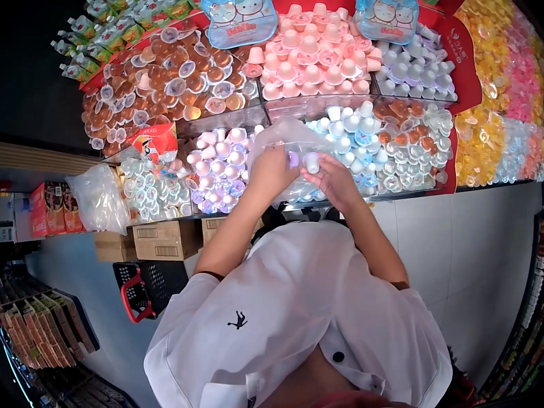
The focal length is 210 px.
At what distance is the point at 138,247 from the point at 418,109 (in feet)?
4.473

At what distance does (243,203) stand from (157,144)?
0.977 ft

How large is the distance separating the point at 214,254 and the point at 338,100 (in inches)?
19.33

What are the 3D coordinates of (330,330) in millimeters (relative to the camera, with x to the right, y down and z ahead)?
(67, 145, 201)

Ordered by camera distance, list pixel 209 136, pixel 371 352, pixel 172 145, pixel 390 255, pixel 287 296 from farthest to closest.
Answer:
pixel 209 136 → pixel 172 145 → pixel 390 255 → pixel 287 296 → pixel 371 352

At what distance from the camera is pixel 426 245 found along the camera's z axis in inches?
55.31

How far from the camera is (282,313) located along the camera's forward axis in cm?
23.5

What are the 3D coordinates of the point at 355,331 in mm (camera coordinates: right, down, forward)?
(99, 150, 198)

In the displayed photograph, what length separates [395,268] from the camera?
37.7cm

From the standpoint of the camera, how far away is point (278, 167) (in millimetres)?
416

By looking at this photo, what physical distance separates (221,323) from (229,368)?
6.5 centimetres

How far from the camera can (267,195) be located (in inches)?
16.18

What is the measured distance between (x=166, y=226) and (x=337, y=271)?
0.906 meters

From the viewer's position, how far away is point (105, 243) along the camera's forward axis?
3.323 ft

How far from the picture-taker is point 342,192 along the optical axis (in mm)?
408

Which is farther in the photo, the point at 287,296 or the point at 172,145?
the point at 172,145

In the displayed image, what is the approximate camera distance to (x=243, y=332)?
215 mm

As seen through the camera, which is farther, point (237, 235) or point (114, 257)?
point (114, 257)

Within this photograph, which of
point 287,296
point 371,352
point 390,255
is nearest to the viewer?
point 371,352

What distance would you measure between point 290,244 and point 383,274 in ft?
0.714

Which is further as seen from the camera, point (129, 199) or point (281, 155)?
point (129, 199)

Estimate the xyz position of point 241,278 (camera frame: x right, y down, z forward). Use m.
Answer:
(-0.049, 0.121, 0.323)

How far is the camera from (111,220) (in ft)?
1.994
